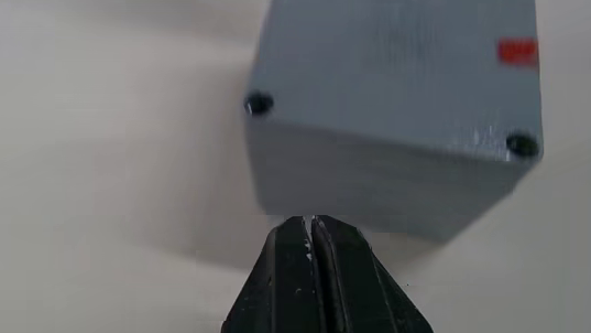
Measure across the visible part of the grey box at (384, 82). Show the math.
Real span ~ 7.4 cm
Opposite edges: (253, 71), (539, 97)
Apparent span = sqrt((539 - 253)**2 + (97 - 71)**2) = 287 px
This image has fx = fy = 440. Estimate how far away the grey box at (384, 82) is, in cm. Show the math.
Distance from the camera = focal length * real span / apparent span = 440 * 7.4 / 287 = 11.3 cm
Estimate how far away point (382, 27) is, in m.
0.122
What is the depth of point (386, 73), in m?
0.114
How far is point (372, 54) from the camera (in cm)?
11.7
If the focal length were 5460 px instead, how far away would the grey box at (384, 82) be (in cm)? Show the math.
Distance from the camera = focal length * real span / apparent span = 5460 * 7.4 / 287 = 140.8 cm
